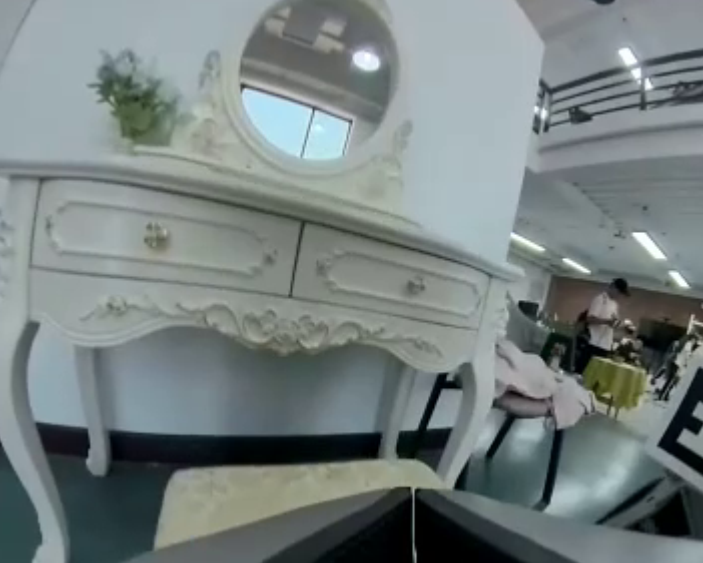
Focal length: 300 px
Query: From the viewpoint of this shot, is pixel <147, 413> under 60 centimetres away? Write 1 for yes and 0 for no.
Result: 0
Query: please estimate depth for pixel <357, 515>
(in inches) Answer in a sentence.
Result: In camera coordinates, pixel <357, 515> has a depth of 3.0 inches.
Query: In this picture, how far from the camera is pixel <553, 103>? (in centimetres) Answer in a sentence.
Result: Along the camera's viewing axis, pixel <553, 103> is 326.8 centimetres out.
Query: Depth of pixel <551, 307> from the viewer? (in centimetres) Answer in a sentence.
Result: The camera is separated from pixel <551, 307> by 573.2 centimetres.
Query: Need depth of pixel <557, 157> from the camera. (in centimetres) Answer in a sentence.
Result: Pixel <557, 157> sits 297.7 centimetres from the camera.
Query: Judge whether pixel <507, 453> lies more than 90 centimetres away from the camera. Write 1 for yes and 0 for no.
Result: 1
